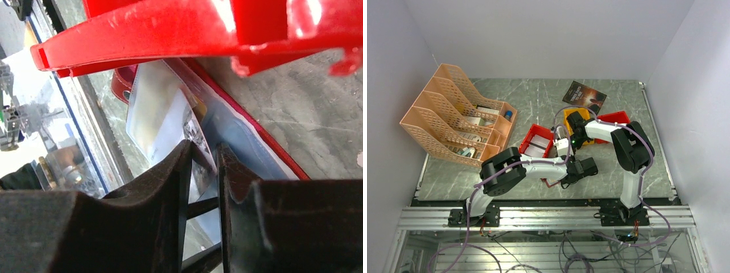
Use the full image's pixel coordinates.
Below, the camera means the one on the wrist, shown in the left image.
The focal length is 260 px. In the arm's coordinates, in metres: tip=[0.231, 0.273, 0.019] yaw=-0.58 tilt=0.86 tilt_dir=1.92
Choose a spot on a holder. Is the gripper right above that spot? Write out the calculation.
Holder: pixel (249, 138)
Where the gripper would land: (209, 142)
Error right in the picture ≈ 0.024 m
Error up in the picture ≈ 0.010 m
Picture right, in the arm's axes = (cos(yaw), sin(yaw)) = (cos(-0.58), sin(-0.58)) = (0.836, -0.548)
Picture up, in the arm's axes = (-sin(yaw), cos(yaw)) = (0.548, 0.836)
Move = error right × picture right + error up × picture up = 0.024 × (0.836, -0.548) + 0.010 × (0.548, 0.836) = (0.026, -0.005) m
Target = tip + move = (0.231, 0.273) + (0.026, -0.005) = (0.257, 0.268) m
Distance to move = √(0.026² + (-0.005)²) = 0.026 m
Lined up (within 0.02 m)? 0.026 ≥ 0.02, so no
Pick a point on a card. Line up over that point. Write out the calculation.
Card: pixel (172, 128)
Where the gripper would land: (209, 142)
Error right in the picture ≈ -0.028 m
Error up in the picture ≈ 0.001 m
Picture right, in the arm's axes = (cos(yaw), sin(yaw)) = (cos(-0.58), sin(-0.58)) = (0.836, -0.548)
Picture up, in the arm's axes = (-sin(yaw), cos(yaw)) = (0.548, 0.836)
Move = error right × picture right + error up × picture up = -0.028 × (0.836, -0.548) + 0.001 × (0.548, 0.836) = (-0.023, 0.016) m
Target = tip + move = (0.231, 0.273) + (-0.023, 0.016) = (0.208, 0.289) m
Distance to move = √((-0.023)² + 0.016²) = 0.028 m
Lined up before the move (within 0.02 m)? 0.028 ≥ 0.02, so no
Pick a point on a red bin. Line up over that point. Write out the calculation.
Red bin: pixel (196, 17)
Where the gripper would land: (209, 142)
Error right in the picture ≈ 0.064 m (measured parallel to the ground, though from here the point appears left of the landing spot)
Error up in the picture ≈ 0.073 m
Picture right, in the arm's axes = (cos(yaw), sin(yaw)) = (cos(-0.58), sin(-0.58)) = (0.836, -0.548)
Picture up, in the arm's axes = (-sin(yaw), cos(yaw)) = (0.548, 0.836)
Move = error right × picture right + error up × picture up = 0.064 × (0.836, -0.548) + 0.073 × (0.548, 0.836) = (0.094, 0.026) m
Target = tip + move = (0.231, 0.273) + (0.094, 0.026) = (0.325, 0.299) m
Distance to move = √(0.094² + 0.026²) = 0.098 m
Lined up before the move (within 0.02 m)? 0.098 ≥ 0.02, so no
